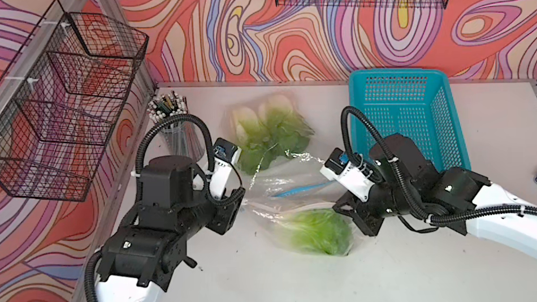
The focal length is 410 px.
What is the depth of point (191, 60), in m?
1.198
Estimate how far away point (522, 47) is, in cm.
117.7
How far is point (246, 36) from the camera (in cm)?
114.1
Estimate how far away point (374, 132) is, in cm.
56.6
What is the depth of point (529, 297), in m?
0.847
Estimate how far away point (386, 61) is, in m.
1.218
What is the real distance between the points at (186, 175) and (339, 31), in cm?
69.7
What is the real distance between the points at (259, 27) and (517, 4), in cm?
68.1
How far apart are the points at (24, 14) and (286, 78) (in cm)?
65.9
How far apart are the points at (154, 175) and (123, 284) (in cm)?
13.0
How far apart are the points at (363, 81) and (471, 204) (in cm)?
64.1
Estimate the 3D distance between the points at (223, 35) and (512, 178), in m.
0.840
